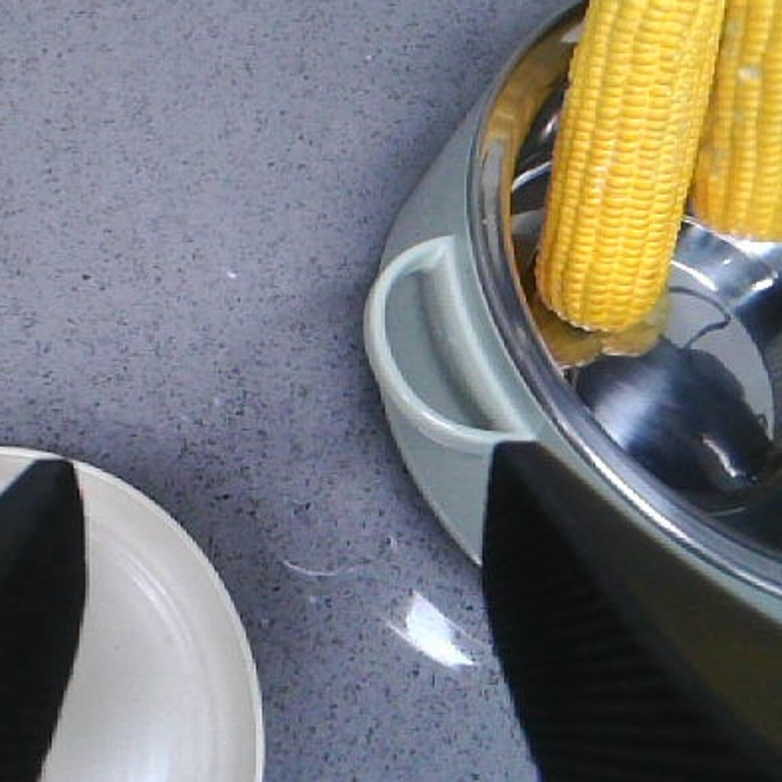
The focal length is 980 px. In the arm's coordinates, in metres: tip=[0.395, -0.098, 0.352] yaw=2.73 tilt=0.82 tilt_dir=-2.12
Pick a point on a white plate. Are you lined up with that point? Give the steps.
White plate: pixel (161, 707)
Where the gripper would land if it went straight down: (156, 650)
Gap right in the picture ≈ 0.004 m
Gap up in the picture ≈ -0.018 m
Picture right, in the arm's axes = (cos(yaw), sin(yaw)) = (cos(2.73), sin(2.73)) = (-0.916, 0.400)
Picture up, in the arm's axes = (-sin(yaw), cos(yaw)) = (-0.400, -0.916)
Move = gap right * picture right + gap up * picture up = 0.004 * (-0.916, 0.400) + (-0.018) * (-0.400, -0.916) = (0.004, 0.018) m
New position = tip + move = (0.395, -0.098) + (0.004, 0.018) = (0.399, -0.080) m
Distance to move = sqrt(0.004^2 + 0.018^2) = 0.018 m
Lined up (within 0.02 m)? 0.018 < 0.02, so yes
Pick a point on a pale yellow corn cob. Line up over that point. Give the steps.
Pale yellow corn cob: pixel (771, 155)
Where the gripper would land if it went straight down: (156, 650)
Gap right in the picture ≈ 0.196 m
Gap up in the picture ≈ 0.156 m
Picture right, in the arm's axes = (cos(yaw), sin(yaw)) = (cos(2.73), sin(2.73)) = (-0.916, 0.400)
Picture up, in the arm's axes = (-sin(yaw), cos(yaw)) = (-0.400, -0.916)
Move = gap right * picture right + gap up * picture up = 0.196 * (-0.916, 0.400) + 0.156 * (-0.400, -0.916) = (-0.242, -0.064) m
New position = tip + move = (0.395, -0.098) + (-0.242, -0.064) = (0.153, -0.162) m
Distance to move = sqrt((-0.242)^2 + (-0.064)^2) = 0.250 m
Lined up before the move (within 0.02 m)? 0.250 >= 0.02, so no
